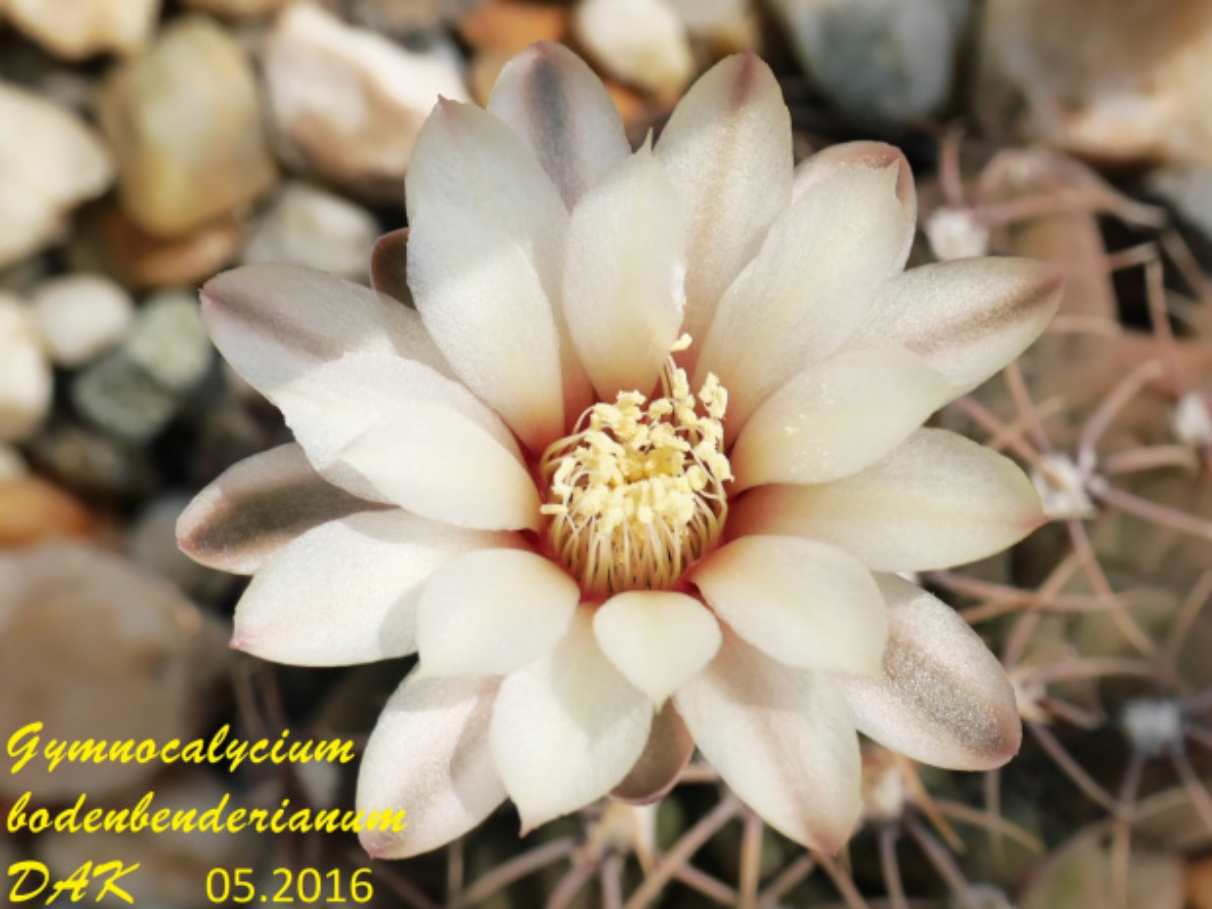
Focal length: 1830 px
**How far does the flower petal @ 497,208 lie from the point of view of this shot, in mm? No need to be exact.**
103 mm

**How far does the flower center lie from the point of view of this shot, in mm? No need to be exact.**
111 mm

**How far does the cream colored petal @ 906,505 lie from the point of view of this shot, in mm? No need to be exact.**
99 mm

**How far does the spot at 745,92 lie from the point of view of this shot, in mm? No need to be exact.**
105 mm

